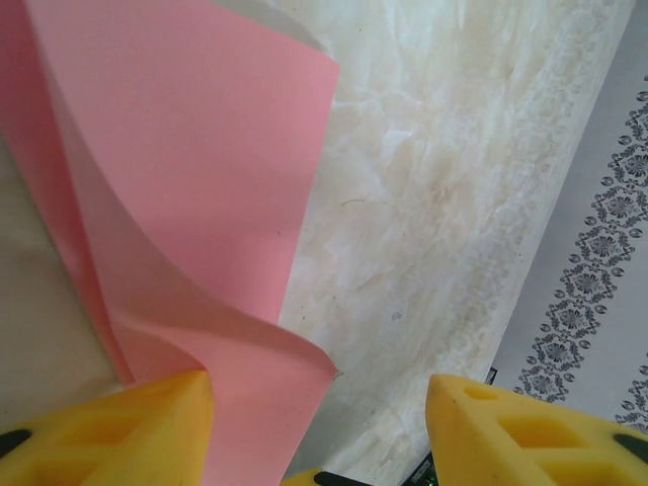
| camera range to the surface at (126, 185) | 0.08 m |
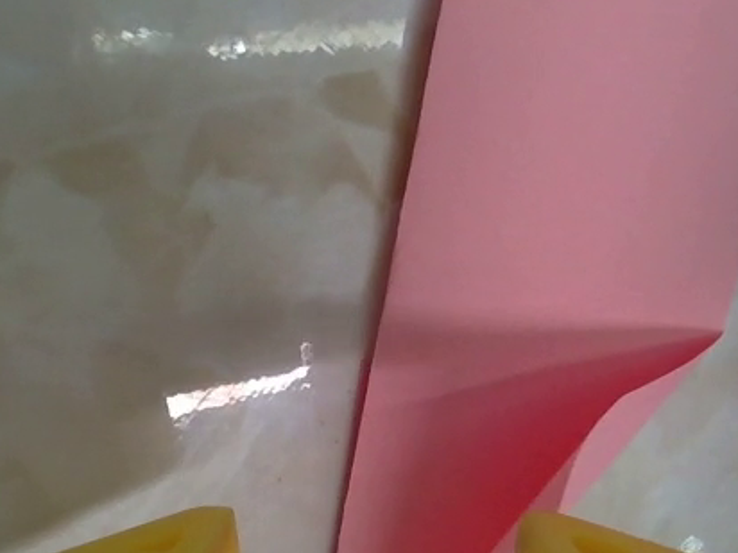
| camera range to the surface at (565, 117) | 0.12 m |
